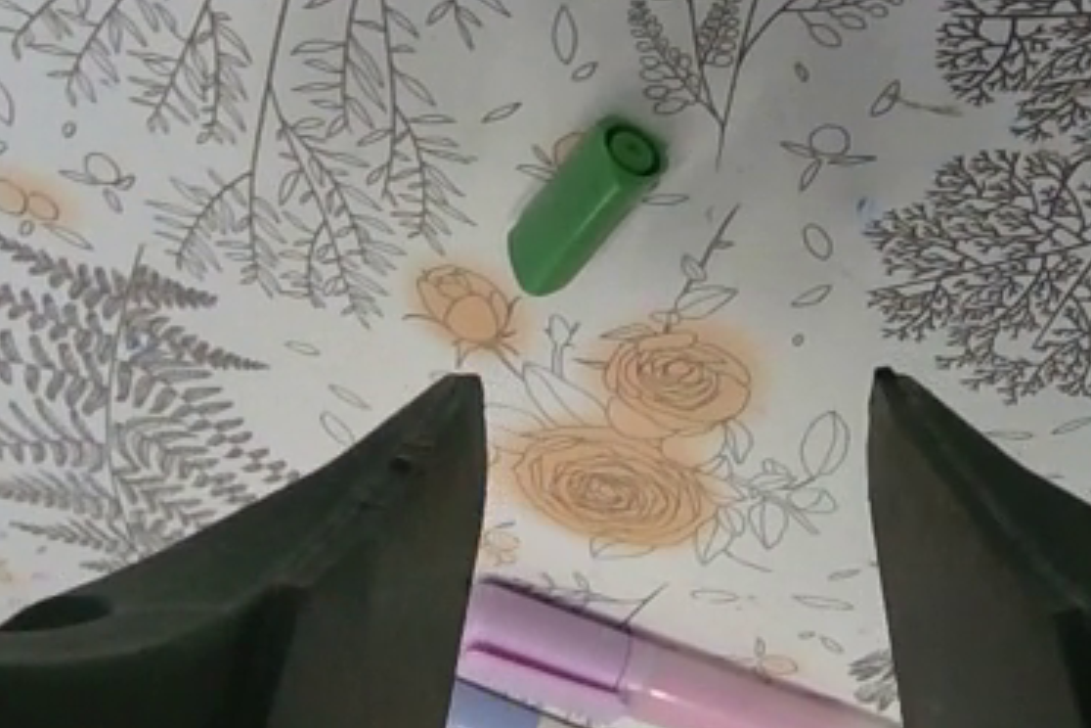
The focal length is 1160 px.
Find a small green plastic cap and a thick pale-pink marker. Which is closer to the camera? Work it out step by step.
Small green plastic cap: at (614, 168), depth: about 16.5 cm
Thick pale-pink marker: at (555, 656), depth: about 26.6 cm
Comparison: 16.5 < 26.6
Answer: small green plastic cap
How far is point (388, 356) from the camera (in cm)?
21.6
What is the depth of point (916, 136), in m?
0.16
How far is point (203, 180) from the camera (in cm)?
19.0
